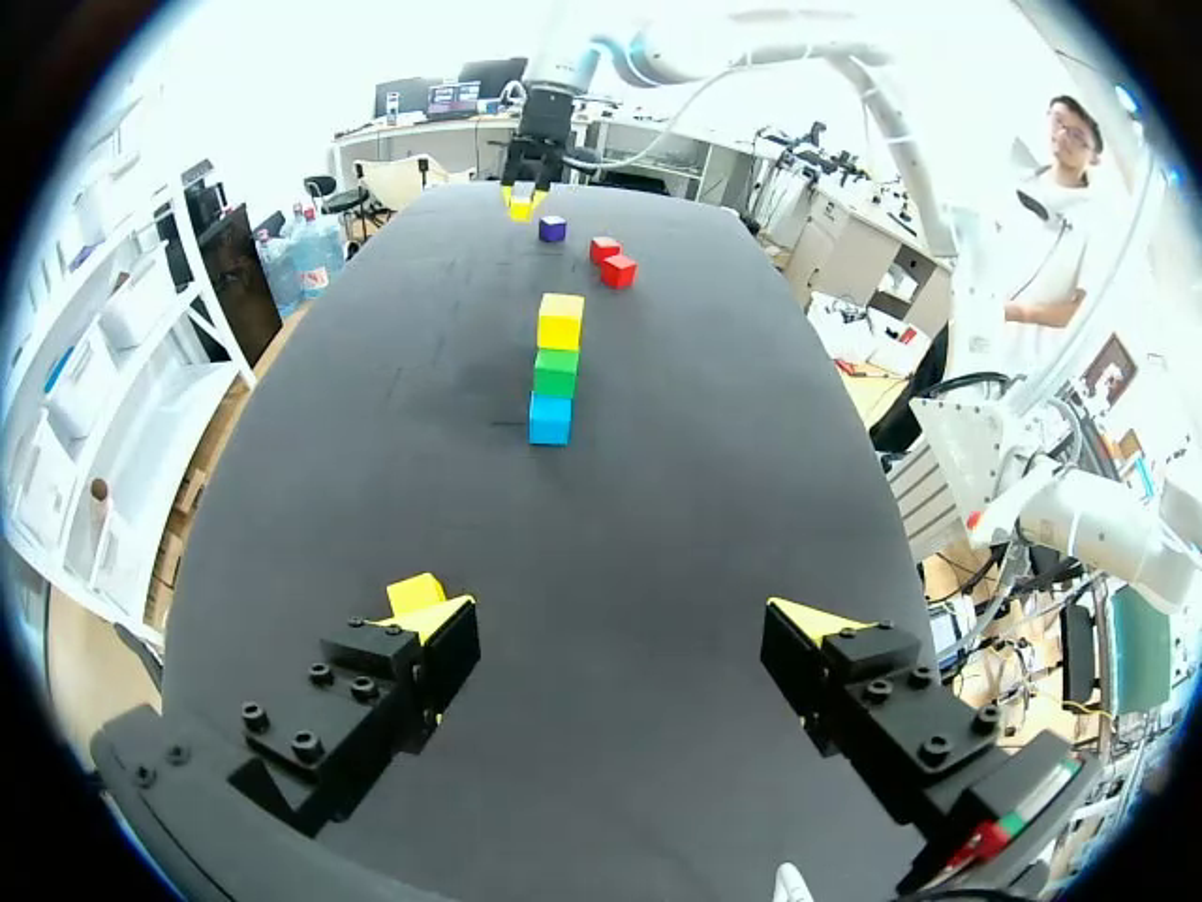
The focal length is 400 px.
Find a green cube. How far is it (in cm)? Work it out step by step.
Location: (556, 367)
Opposite edges: (553, 394), (558, 349)
Size in the image = sqrt((558 - 553)^2 + (394 - 349)^2) = 45 px
Real size: about 3.3 cm
Depth = focal length * real size / size in the image = 400 * 3.3 / 45 = 29.3 cm
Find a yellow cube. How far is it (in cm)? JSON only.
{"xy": [560, 311], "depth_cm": 26.9}
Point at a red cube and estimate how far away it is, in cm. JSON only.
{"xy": [620, 271], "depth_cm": 43.9}
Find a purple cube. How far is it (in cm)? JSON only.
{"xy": [553, 226], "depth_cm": 49.1}
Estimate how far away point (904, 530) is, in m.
0.32
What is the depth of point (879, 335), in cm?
171.3
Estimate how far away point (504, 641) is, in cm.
22.2
